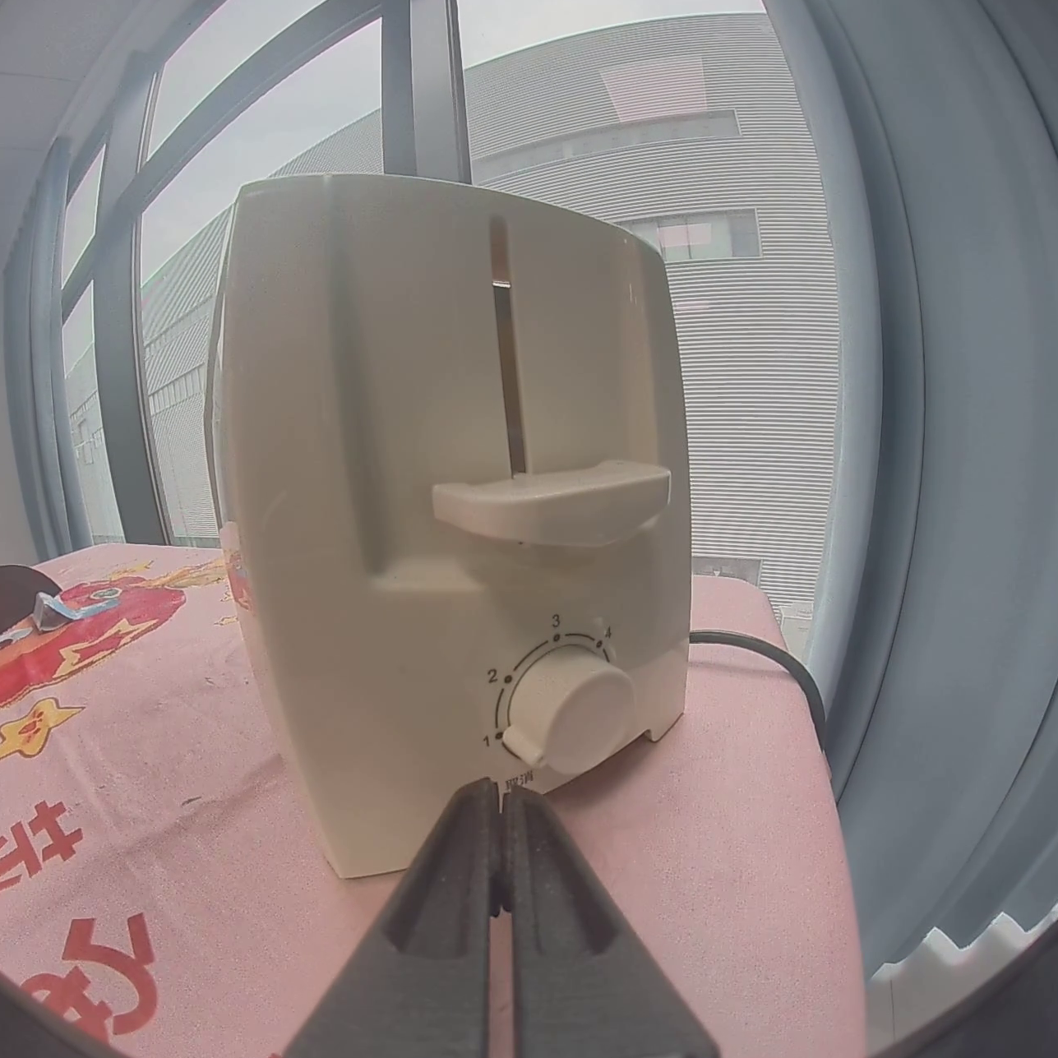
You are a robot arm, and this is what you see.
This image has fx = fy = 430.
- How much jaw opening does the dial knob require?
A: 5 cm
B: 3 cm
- B
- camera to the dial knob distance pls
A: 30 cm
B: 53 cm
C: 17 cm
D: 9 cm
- D
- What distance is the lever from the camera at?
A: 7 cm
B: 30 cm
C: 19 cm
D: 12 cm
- A
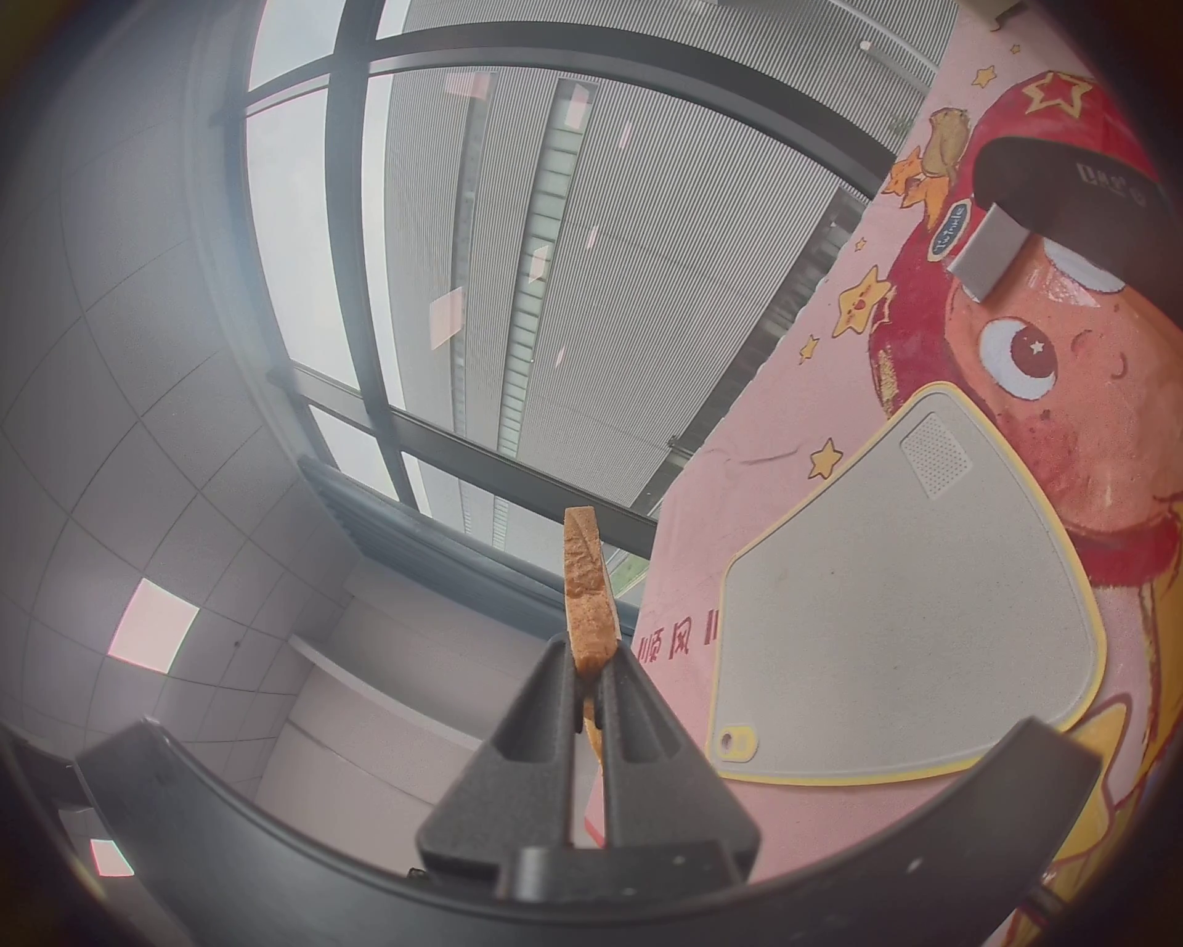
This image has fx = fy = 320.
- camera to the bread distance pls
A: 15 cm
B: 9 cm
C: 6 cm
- B
